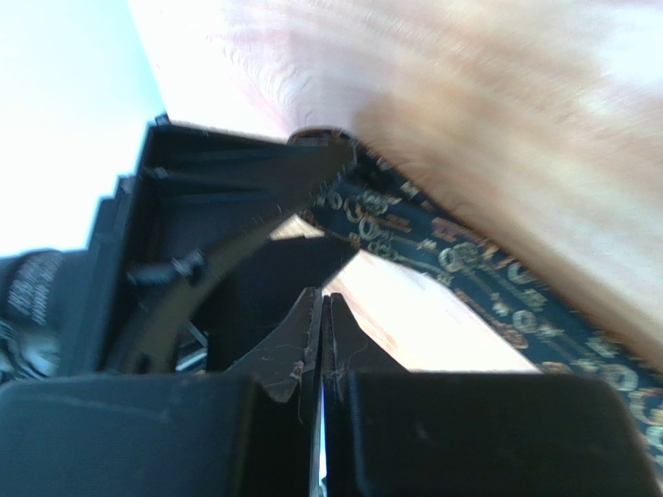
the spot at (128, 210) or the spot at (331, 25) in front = spot at (128, 210)
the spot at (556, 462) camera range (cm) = 3.0
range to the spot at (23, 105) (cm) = 53.7
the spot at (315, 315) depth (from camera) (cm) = 11.6
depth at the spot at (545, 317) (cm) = 14.1
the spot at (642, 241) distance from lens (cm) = 11.2
